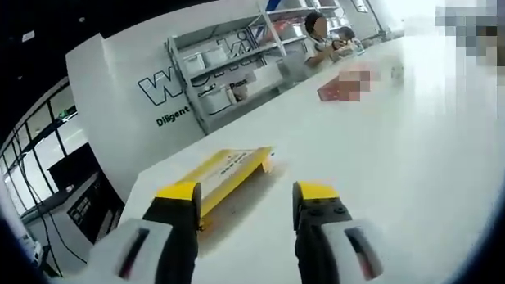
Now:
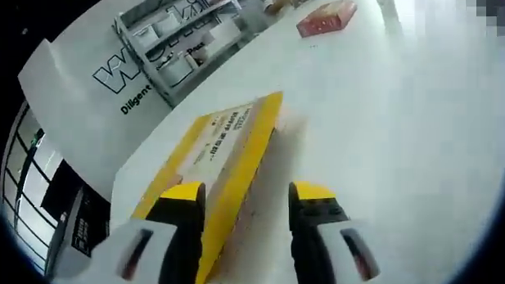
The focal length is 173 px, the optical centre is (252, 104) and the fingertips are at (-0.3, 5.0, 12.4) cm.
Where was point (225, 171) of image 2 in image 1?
[220, 187]
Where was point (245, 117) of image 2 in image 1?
[247, 157]
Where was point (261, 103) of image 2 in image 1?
[259, 151]
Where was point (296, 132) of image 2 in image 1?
[277, 176]
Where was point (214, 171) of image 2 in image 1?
[215, 184]
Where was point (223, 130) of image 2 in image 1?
[232, 162]
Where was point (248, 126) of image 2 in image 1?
[245, 164]
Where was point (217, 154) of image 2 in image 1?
[223, 175]
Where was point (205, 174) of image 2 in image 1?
[210, 185]
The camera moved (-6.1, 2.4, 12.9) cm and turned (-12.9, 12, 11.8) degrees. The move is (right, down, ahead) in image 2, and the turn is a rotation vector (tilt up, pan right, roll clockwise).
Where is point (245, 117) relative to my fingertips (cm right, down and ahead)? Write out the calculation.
Same point in image 1: (247, 157)
Lens distortion: small
With the camera's turn undone = (247, 157) rotated by (12.9, -12, -11.8) degrees = (218, 121)
Disparity in x = 218 − 245 = -27 px
Pixels from centre = 218 − 252 = -34 px
Depth = (focal length × move right − pixels from centre × move ahead) / disparity = (173 × (-6.1) − (-34) × 12.9) / (-27) = (-1055.3 − (-438.6)) / (-27) = -616.7 / (-27) = 22.8 cm
Right of the camera = (x − centre x) × depth / focal length = (245 − 252) × 22.8 / 173 = -0.9 cm
Down from the camera = (y − centre y) × depth / focal length = (117 − 104) × 22.8 / 173 = 1.7 cm
Offset = (right, down, depth) − fingertips = (-0.9, 1.7, 22.8) − (-0.3, 5.0, 12.4) = (-0.6, -3.3, 10.4) cm
Between the fingers? no
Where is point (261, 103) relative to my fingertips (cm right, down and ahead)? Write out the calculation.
Same point in image 1: (259, 151)
Lens distortion: small
With the camera's turn undone = (259, 151) rotated by (12.9, -12, -11.8) degrees = (228, 113)
Disparity in x = 228 − 261 = -33 px
Pixels from centre = 228 − 252 = -24 px
Depth = (focal length × move right − pixels from centre × move ahead) / disparity = (173 × (-6.1) − (-24) × 12.9) / (-33) = (-1055.3 − (-309.6)) / (-33) = -745.7 / (-33) = 22.6 cm
Right of the camera = (x − centre x) × depth / focal length = (261 − 252) × 22.6 / 173 = 1.2 cm
Down from the camera = (y − centre y) × depth / focal length = (103 − 104) × 22.6 / 173 = -0.1 cm
Offset = (right, down, depth) − fingertips = (1.2, -0.1, 22.6) − (-0.3, 5.0, 12.4) = (1.5, -5.1, 10.2) cm
Between the fingers? no
